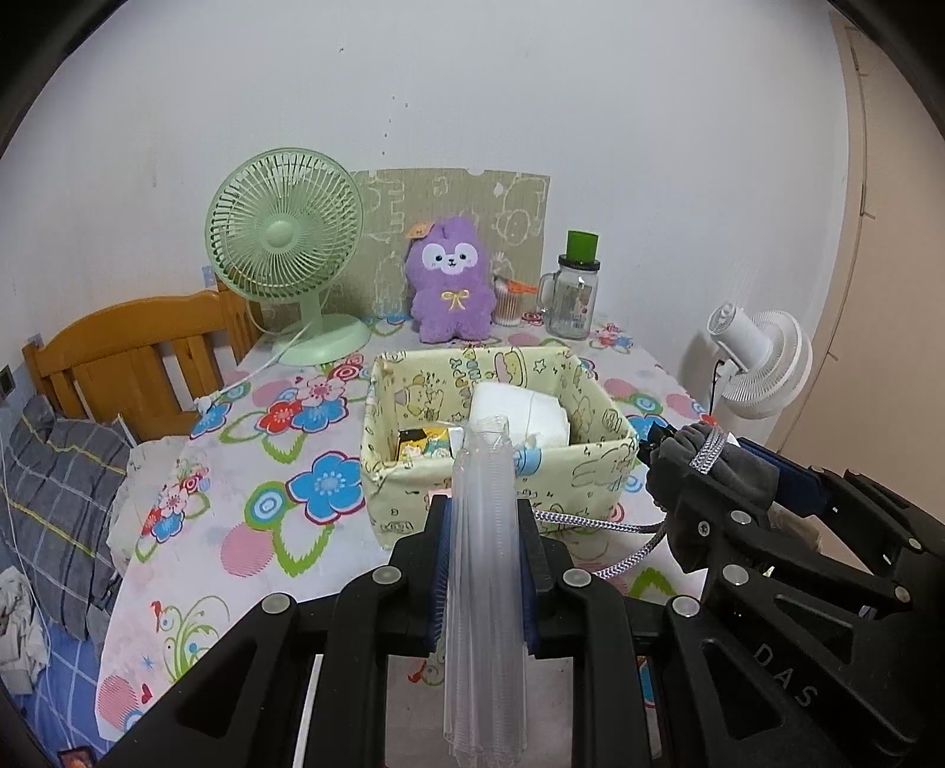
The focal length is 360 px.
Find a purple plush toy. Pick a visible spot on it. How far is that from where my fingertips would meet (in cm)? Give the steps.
Where the fingertips would meet: at (476, 508), depth ≈ 13.1 cm
Purple plush toy: at (447, 265), depth ≈ 54.1 cm
Forward = object depth - fingertip depth = 54.1 - 13.1 = 41.0 cm
Right of the fingertips ≈ -4.5 cm
Down from the fingertips ≈ -26.9 cm
Straight-line distance = √(forward² + right² + down²) = √(41.0² + (-4.5)² + (-26.9)²) = 49.2 cm
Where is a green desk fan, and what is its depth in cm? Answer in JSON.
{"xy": [287, 217], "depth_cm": 34.4}
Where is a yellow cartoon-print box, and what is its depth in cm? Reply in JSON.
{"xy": [414, 387], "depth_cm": 34.7}
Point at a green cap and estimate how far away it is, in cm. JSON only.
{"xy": [582, 244], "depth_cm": 52.2}
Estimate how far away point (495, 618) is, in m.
0.080
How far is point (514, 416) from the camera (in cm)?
31.3
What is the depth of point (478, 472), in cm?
11.2
